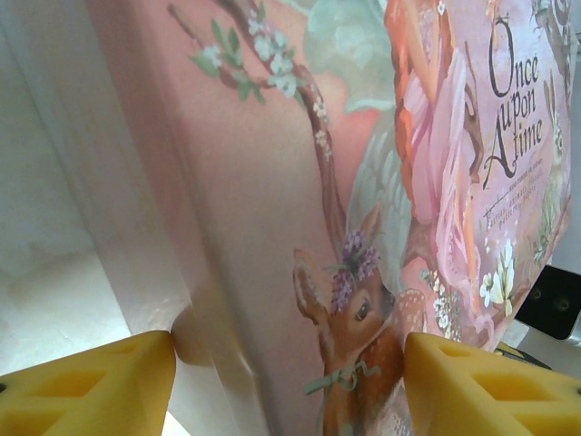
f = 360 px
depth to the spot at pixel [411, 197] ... 9.2 cm
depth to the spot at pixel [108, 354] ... 7.7 cm
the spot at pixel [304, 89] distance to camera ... 6.7 cm
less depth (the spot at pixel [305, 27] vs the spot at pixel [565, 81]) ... The spot at pixel [305, 27]
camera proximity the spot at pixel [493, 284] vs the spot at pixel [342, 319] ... The spot at pixel [342, 319]
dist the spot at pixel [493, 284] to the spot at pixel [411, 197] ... 7.4 cm
